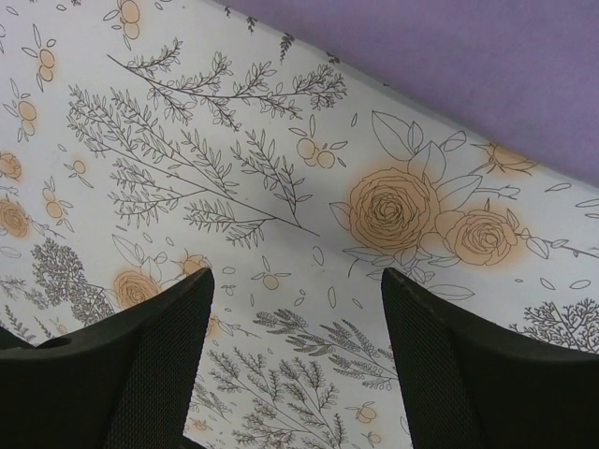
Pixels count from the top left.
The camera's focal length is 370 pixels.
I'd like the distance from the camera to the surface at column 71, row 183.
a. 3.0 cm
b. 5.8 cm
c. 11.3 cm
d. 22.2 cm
d

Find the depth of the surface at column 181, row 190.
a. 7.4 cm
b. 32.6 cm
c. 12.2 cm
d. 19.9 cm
d

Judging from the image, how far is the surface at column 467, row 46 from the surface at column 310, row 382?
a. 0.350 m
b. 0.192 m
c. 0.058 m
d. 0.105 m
b

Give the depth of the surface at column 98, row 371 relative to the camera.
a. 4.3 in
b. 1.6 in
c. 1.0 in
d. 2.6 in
d

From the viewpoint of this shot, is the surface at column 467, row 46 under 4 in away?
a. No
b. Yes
a

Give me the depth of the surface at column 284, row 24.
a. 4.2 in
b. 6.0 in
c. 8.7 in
b

